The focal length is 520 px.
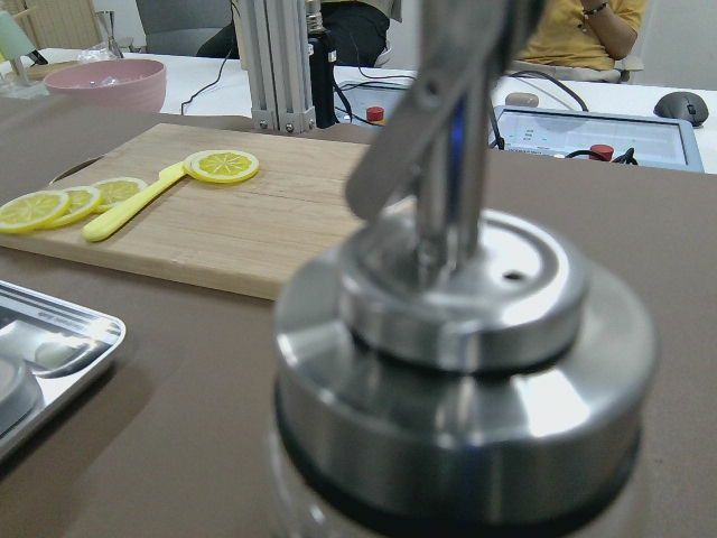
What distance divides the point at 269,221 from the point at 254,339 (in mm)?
114

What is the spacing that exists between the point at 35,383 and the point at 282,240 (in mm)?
175

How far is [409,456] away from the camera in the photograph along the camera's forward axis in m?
0.166

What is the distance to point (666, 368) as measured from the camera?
0.928ft

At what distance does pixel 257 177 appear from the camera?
1.500ft

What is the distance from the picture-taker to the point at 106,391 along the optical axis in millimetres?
278

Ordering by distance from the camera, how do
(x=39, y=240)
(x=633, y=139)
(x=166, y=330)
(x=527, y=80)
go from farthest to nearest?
(x=527, y=80), (x=633, y=139), (x=39, y=240), (x=166, y=330)

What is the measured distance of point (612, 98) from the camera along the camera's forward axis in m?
0.978

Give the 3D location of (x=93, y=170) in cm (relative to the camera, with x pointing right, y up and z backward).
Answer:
(-24.6, 8.9, -47.9)

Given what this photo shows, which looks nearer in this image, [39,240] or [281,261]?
[281,261]

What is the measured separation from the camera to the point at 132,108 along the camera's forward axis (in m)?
0.849

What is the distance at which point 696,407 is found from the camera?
260 mm

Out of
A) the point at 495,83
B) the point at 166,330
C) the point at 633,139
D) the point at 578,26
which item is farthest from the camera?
the point at 578,26

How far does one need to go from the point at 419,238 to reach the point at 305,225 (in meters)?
0.214

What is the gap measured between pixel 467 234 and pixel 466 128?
0.038 meters

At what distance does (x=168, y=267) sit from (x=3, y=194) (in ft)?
0.806

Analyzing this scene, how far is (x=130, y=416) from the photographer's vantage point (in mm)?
264

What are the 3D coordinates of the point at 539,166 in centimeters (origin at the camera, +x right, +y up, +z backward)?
(17.4, 9.8, -50.2)

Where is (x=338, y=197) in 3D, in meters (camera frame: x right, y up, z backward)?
(-0.017, 0.057, -0.424)

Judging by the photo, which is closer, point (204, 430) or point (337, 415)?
point (337, 415)

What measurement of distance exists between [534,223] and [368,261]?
0.262 meters

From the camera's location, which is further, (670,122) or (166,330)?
(670,122)

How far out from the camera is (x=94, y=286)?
0.358 metres
